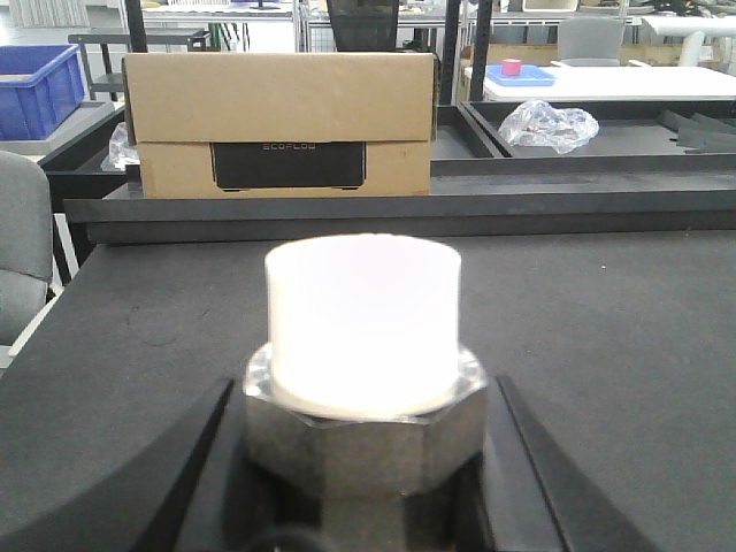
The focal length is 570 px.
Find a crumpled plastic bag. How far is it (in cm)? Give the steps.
Pixel: (551, 121)
Endpoints: (504, 119), (595, 136)
Size in pixels = sqrt((595 - 504)^2 + (136 - 119)^2) = 93 px
Real size: about 22.2 cm
Depth = focal length * real size / size in pixels = 570 * 22.2 / 93 = 136.1 cm
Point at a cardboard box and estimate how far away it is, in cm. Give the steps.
Pixel: (277, 121)
Endpoints: (128, 125), (435, 125)
Size in pixels = 435 - 128 = 307 px
Real size: about 47.2 cm
Depth = focal length * real size / size in pixels = 570 * 47.2 / 307 = 87.6 cm
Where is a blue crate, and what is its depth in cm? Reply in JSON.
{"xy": [40, 86], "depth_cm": 141.2}
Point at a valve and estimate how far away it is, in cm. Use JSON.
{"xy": [362, 443], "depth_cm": 8.1}
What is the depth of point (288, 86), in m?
0.856
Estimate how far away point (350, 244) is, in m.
0.099
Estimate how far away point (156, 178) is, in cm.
90.5
